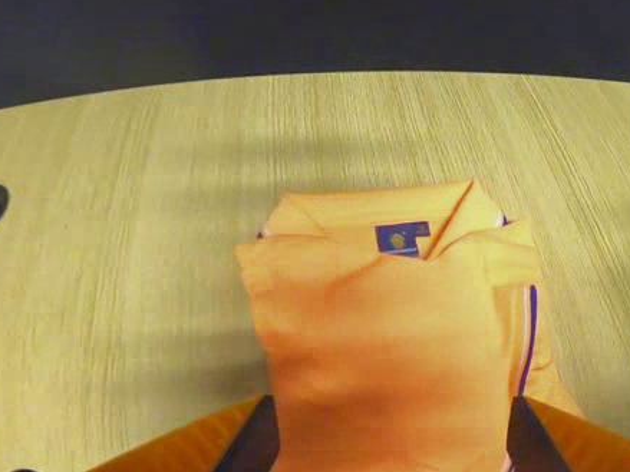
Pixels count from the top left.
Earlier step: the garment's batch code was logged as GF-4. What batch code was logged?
The logged batch code was GF-4.
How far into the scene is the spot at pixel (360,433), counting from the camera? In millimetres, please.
243 millimetres
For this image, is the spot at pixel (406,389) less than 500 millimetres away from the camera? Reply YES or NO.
YES
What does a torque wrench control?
How tightly a fastener is turned
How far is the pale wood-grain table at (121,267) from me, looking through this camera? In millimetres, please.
323 millimetres
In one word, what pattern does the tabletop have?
Woodgrain
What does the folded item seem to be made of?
Soft woven or knit fabric
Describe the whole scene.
An orange collared garment with a dark blue neck label lies partly folded on a pale tabletop. Orange and black gripper fingers reach in from the bottom corners, and the area beyond the table's far edge is dark.
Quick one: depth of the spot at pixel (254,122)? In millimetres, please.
405 millimetres
